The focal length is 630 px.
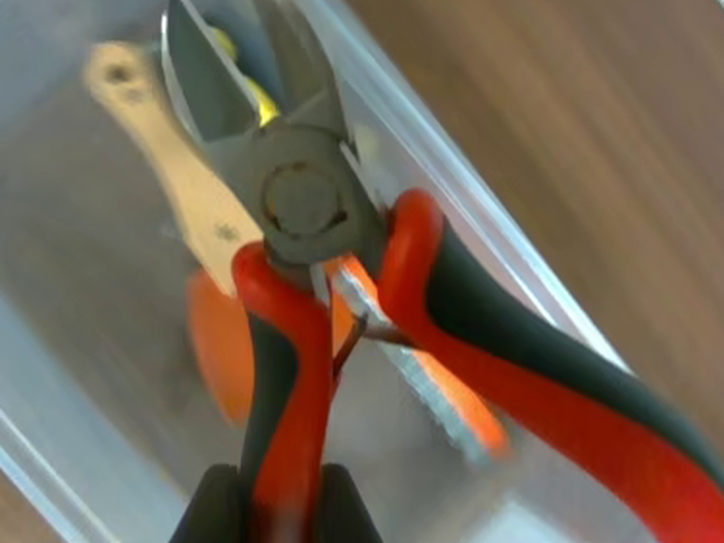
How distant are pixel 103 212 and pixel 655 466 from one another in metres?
0.26

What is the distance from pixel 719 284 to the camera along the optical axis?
14.98 inches

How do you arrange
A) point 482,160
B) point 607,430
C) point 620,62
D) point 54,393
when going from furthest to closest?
point 620,62, point 482,160, point 54,393, point 607,430

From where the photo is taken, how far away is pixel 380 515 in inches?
12.73

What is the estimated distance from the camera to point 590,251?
14.16 inches

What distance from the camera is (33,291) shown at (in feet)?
0.92

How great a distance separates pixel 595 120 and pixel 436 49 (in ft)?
0.32

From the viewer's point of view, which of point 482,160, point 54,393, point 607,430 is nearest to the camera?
point 607,430

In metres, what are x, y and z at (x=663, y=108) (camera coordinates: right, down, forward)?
(0.166, -0.091, 0.375)

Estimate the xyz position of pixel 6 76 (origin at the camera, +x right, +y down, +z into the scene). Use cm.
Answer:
(-15.7, -8.7, 25.6)

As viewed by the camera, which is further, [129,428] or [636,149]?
[636,149]

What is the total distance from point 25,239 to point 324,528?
0.27 meters

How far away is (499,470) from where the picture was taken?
34.1 cm

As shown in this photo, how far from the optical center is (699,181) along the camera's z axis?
380mm

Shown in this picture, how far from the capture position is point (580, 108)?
0.36m

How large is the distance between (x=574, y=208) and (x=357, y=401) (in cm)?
15.8

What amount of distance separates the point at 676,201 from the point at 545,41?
0.12 m

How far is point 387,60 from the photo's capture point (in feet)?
1.09

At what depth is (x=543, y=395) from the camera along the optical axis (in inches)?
3.46

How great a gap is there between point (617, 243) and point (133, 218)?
259 mm

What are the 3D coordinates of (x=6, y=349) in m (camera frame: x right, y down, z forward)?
(-0.169, 0.037, 0.277)

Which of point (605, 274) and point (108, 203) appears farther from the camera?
point (605, 274)
